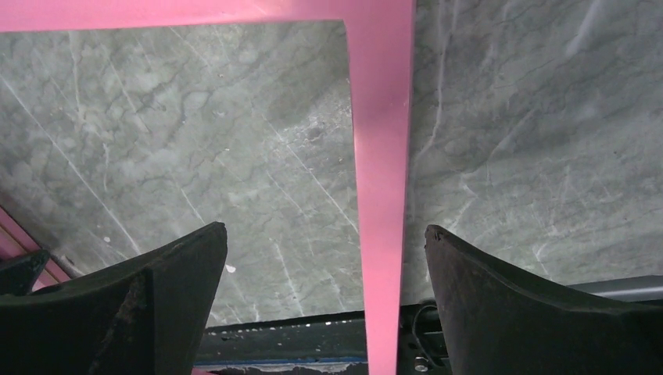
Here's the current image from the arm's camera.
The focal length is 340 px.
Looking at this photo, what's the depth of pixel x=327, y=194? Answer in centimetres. approx. 18.9 centimetres
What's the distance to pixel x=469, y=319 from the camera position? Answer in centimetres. approx. 9.8 centimetres
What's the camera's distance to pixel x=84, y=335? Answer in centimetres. approx. 6.6 centimetres
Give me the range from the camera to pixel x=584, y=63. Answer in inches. approx. 4.8 inches
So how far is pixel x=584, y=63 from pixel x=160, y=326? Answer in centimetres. approx. 16.4 centimetres
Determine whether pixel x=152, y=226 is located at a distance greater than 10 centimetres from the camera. yes
